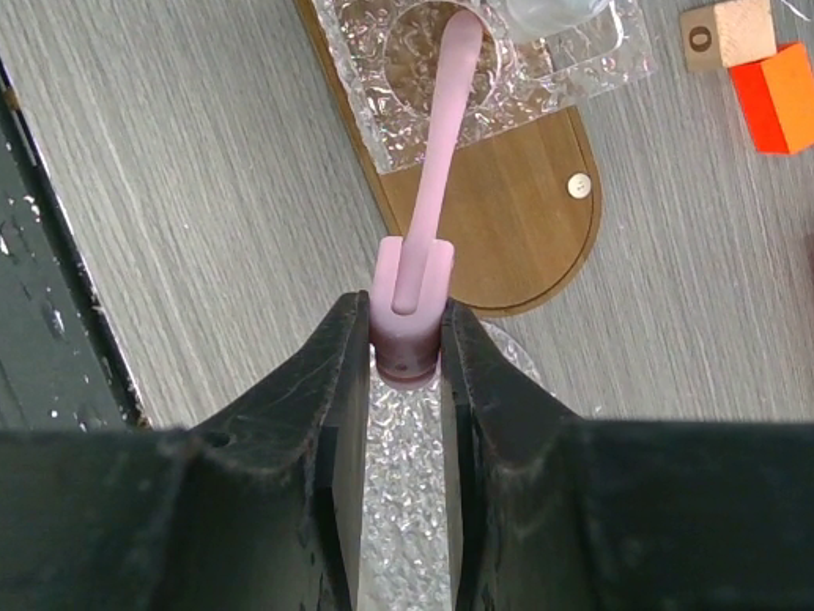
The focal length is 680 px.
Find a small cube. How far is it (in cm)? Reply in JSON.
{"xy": [731, 27], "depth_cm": 31.7}
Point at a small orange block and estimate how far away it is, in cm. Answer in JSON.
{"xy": [773, 82], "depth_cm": 33.2}
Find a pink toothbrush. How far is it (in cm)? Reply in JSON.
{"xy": [411, 276], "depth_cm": 13.8}
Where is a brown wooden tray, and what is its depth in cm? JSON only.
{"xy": [523, 232], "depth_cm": 31.5}
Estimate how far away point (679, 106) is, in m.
0.35
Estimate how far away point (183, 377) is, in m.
0.32
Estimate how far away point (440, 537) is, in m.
0.36
